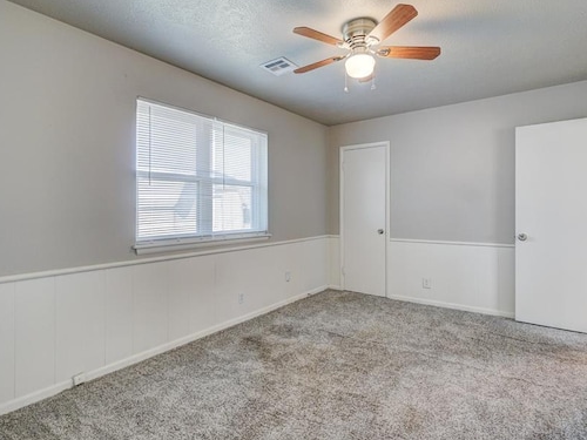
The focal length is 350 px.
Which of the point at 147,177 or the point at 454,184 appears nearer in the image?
the point at 147,177

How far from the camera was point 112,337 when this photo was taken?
255 cm

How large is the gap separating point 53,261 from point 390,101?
358cm

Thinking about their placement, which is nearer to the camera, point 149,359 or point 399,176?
point 149,359

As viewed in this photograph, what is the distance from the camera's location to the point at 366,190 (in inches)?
190

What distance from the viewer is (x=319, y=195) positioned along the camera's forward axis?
4.98 m

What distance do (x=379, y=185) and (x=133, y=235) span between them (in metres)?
3.21

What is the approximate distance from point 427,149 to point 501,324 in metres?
2.12

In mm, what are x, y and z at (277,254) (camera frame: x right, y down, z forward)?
(-194, 410, 4193)

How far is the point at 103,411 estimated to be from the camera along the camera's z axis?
2063mm

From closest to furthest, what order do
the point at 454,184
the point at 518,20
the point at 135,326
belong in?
the point at 518,20 → the point at 135,326 → the point at 454,184

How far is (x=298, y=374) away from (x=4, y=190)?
2231 mm

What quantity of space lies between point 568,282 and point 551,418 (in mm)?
1917

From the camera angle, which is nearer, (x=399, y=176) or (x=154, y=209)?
(x=154, y=209)

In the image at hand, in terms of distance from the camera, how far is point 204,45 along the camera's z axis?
2.57 metres

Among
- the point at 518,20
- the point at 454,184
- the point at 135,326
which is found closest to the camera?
the point at 518,20

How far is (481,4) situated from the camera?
2.09 meters

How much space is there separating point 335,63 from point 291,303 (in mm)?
2799

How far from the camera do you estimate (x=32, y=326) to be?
7.01 feet

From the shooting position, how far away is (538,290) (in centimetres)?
355

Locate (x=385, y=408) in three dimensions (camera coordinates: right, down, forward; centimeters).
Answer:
(55, 113, 210)

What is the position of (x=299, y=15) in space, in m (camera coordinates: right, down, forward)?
(0.04, -1.30, 2.18)

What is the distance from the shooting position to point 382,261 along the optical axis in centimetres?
471
